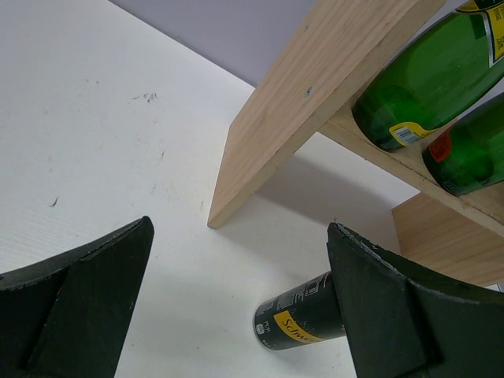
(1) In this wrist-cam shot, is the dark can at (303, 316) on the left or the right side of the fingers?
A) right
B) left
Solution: A
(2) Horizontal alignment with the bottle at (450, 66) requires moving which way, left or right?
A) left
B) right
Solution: B
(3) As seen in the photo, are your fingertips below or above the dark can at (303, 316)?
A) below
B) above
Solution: B
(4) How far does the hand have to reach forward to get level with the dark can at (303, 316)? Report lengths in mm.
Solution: 10mm
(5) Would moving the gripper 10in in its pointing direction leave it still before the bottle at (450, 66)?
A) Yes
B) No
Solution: B
